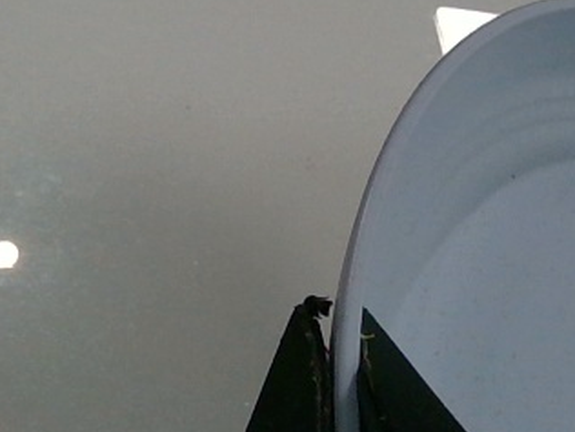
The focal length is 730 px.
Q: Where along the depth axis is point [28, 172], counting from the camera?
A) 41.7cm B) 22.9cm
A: A)
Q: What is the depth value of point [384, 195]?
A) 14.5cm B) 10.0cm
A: B)
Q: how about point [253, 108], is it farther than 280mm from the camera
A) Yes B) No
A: A)
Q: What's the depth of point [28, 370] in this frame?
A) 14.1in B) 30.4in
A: A)
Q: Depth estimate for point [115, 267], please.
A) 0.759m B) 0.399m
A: B)
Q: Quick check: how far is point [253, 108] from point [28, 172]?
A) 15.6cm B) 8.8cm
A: A)
